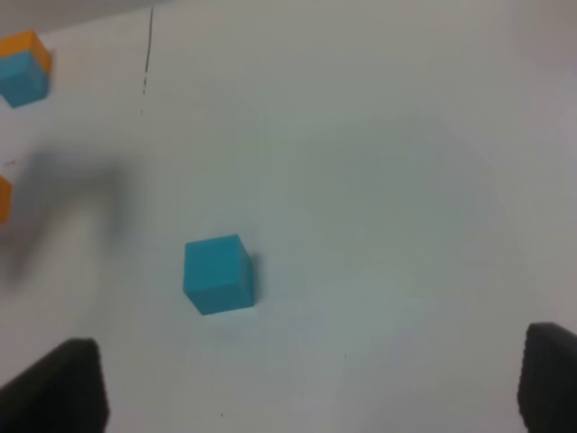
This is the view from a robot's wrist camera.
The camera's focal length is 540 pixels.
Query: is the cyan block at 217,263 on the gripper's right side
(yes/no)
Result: no
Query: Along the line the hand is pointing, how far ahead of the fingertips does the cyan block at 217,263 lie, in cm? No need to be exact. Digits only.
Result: 25
